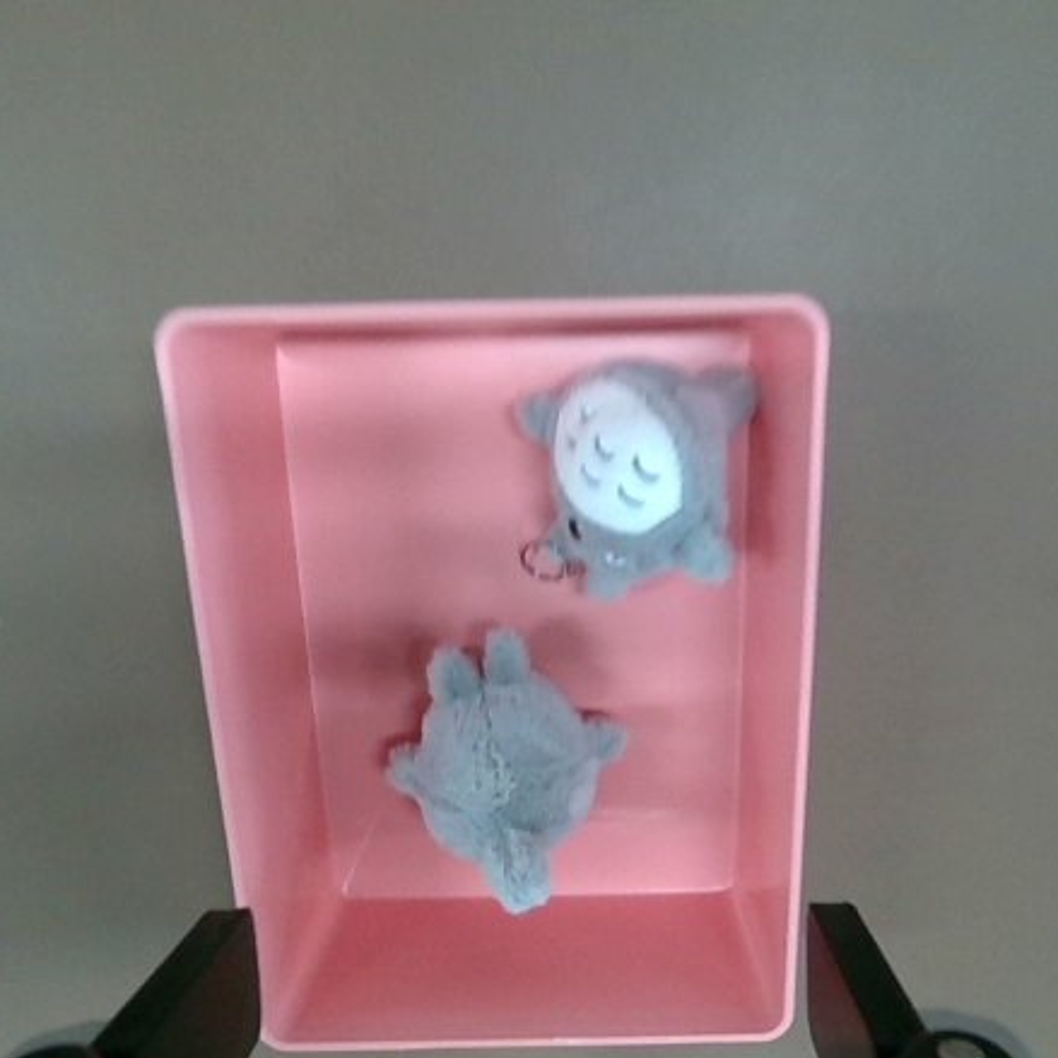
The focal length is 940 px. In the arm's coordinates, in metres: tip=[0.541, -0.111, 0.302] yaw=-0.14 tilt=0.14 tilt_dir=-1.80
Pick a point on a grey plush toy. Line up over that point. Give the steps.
Grey plush toy: at (500, 772)
Where the gripper would land: (571, 556)
Offset right in the image: about -0.032 m
Offset up in the image: about -0.086 m
Image right, in the arm's axes = (cos(yaw), sin(yaw)) = (cos(-0.14), sin(-0.14)) = (0.990, -0.140)
Image up, in the arm's axes = (-sin(yaw), cos(yaw)) = (0.140, 0.990)
Move = offset right * image right + offset up * image up = -0.032 * (0.990, -0.140) + (-0.086) * (0.140, 0.990) = (-0.044, -0.081) m
Target = tip + move = (0.541, -0.111) + (-0.044, -0.081) = (0.497, -0.192) m
Distance to move = sqrt((-0.044)^2 + (-0.081)^2) = 0.092 m
Lined up before moving (within 0.02 m)? 0.092 >= 0.02, so no
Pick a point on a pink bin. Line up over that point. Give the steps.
Pink bin: at (360, 483)
Where the gripper would land: (571, 556)
Offset right in the image: about -0.102 m
Offset up in the image: about 0.033 m
Image right, in the arm's axes = (cos(yaw), sin(yaw)) = (cos(-0.14), sin(-0.14)) = (0.990, -0.140)
Image up, in the arm's axes = (-sin(yaw), cos(yaw)) = (0.140, 0.990)
Move = offset right * image right + offset up * image up = -0.102 * (0.990, -0.140) + 0.033 * (0.140, 0.990) = (-0.096, 0.047) m
Target = tip + move = (0.541, -0.111) + (-0.096, 0.047) = (0.445, -0.064) m
Distance to move = sqrt((-0.096)^2 + 0.047^2) = 0.107 m
Lined up before moving (within 0.02 m)? 0.107 >= 0.02, so no
